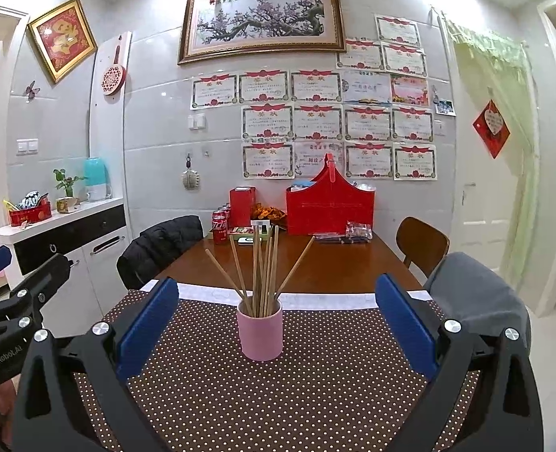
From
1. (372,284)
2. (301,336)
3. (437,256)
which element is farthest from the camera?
(437,256)

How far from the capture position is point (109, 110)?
1234 millimetres

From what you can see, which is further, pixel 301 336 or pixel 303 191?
pixel 303 191

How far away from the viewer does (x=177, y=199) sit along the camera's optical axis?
1.38 m

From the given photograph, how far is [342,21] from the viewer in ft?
3.20

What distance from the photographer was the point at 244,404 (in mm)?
315

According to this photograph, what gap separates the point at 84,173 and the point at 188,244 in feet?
3.10

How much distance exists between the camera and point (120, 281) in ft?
4.41

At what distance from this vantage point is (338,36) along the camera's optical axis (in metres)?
1.01

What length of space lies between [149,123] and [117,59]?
600mm

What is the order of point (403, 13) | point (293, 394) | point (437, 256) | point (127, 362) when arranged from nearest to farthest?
point (127, 362), point (293, 394), point (437, 256), point (403, 13)

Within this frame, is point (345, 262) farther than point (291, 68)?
No

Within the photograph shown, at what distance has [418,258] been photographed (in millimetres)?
927

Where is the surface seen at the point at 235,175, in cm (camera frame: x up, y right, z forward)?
(27.5, -23.0, 130.5)

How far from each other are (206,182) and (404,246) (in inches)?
43.24

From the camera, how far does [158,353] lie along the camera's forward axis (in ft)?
1.34

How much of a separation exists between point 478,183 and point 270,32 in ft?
5.31

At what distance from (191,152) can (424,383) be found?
4.649 feet

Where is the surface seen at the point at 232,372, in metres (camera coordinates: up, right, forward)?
(-0.267, -0.081, 0.385)

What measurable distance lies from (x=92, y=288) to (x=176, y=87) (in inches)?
50.16

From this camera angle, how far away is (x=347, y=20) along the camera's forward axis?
98.9 cm

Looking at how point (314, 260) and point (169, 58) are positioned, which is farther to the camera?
point (169, 58)

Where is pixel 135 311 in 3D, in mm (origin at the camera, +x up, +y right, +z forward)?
(-36, -58, 84)
